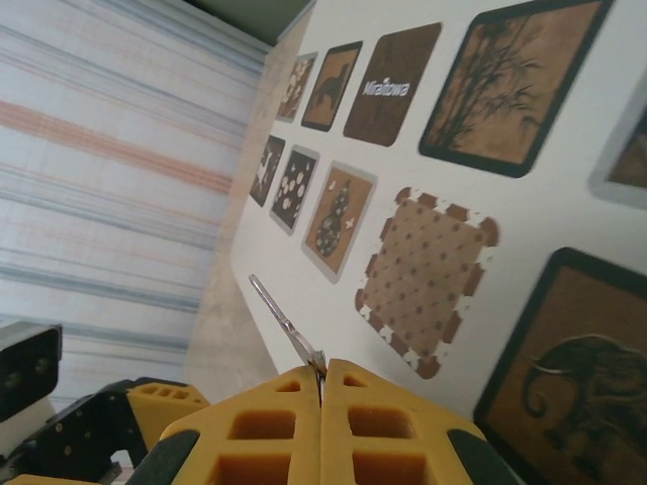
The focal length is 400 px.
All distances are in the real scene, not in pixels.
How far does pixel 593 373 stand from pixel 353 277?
7.2cm

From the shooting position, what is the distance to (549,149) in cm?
7.7

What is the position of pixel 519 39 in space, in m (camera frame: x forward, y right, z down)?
(0.090, 0.045, -0.046)

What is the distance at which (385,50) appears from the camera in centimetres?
14.3

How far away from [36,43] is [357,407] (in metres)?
0.74

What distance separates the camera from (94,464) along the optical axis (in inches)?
9.69

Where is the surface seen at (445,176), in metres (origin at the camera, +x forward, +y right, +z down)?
(0.100, 0.031, -0.016)

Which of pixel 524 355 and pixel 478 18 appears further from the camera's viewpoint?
pixel 478 18

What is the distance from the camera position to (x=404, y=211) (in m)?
0.11

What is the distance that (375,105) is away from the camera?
14.0 centimetres

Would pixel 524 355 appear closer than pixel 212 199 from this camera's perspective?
Yes

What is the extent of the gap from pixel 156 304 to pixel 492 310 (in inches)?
27.17

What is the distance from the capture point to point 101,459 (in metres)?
0.25

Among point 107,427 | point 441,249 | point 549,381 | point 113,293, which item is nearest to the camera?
point 549,381

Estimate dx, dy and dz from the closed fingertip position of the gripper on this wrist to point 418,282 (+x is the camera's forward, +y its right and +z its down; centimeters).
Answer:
(0.6, 2.4, -2.3)

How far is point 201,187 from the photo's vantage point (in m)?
0.71

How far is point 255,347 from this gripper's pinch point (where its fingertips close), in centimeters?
32.6

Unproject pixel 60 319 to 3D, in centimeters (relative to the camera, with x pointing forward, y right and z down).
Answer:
(62.0, -41.0, 12.5)

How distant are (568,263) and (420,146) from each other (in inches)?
2.19

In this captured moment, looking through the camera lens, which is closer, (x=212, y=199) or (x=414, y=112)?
(x=414, y=112)

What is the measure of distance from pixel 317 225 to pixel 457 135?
0.07 m

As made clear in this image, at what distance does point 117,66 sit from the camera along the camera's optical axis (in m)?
0.64

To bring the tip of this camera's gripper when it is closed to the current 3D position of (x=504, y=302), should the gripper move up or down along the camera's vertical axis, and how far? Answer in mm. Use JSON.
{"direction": "up", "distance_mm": 22}

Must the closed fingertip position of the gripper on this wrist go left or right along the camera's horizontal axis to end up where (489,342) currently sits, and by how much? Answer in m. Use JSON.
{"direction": "right", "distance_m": 0.033}

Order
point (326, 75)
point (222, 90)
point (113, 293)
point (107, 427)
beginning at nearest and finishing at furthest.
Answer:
point (326, 75) → point (107, 427) → point (113, 293) → point (222, 90)

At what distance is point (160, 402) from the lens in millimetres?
258
